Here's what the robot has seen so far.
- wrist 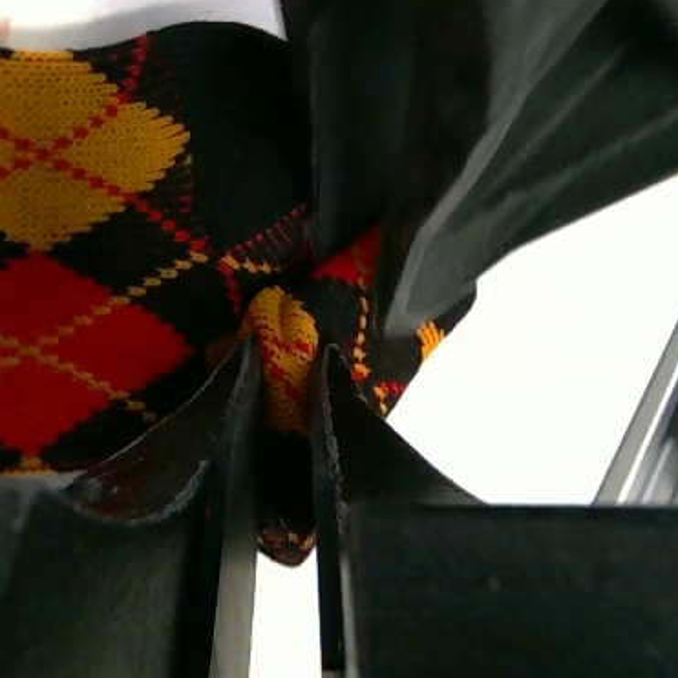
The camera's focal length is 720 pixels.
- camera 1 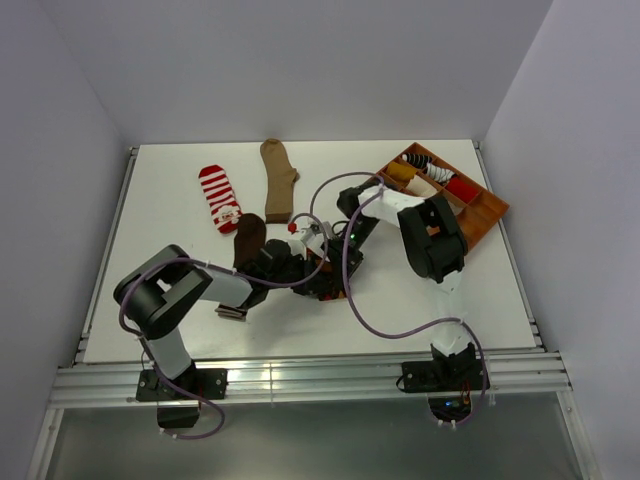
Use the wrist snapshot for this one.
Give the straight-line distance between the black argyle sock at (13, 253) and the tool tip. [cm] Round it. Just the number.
6

